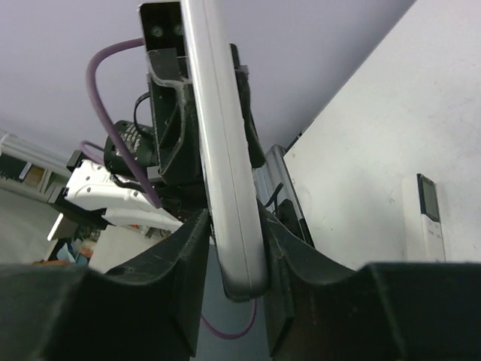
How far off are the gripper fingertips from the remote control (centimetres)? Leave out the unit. 5.0
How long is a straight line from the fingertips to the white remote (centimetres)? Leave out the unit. 25.3
